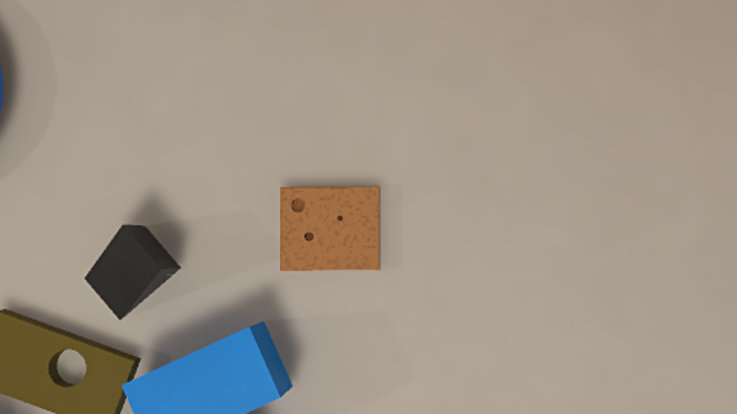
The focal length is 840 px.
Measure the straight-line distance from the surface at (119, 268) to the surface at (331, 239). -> around 15 centimetres
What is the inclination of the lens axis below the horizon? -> around 84 degrees
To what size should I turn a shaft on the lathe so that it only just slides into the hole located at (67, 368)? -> around 3 centimetres
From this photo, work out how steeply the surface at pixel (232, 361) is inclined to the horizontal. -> around 0 degrees
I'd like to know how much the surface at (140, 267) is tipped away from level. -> around 36 degrees
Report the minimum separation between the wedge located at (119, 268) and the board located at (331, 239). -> around 7 centimetres
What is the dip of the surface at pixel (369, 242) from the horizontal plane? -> around 0 degrees
